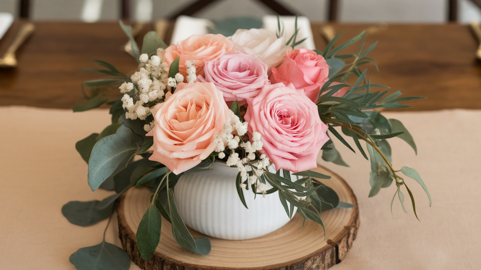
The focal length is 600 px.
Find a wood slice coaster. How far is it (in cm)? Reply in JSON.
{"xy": [255, 249], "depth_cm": 71.8}
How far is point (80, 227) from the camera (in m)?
0.79
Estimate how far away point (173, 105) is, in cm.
62.5
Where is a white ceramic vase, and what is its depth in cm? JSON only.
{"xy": [226, 205], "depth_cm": 69.5}
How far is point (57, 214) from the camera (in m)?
0.82
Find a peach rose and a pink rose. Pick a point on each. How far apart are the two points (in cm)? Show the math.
Peach rose: at (188, 126), depth ≈ 61.3 cm
Pink rose: at (287, 126), depth ≈ 62.3 cm
Gap across the image ≈ 10.3 cm
Depth gap = 62.3 - 61.3 = 1.0 cm
Straight-line distance = √(gap across the image² + depth gap²) = √(10.3² + 1.0²) = 10.3 cm
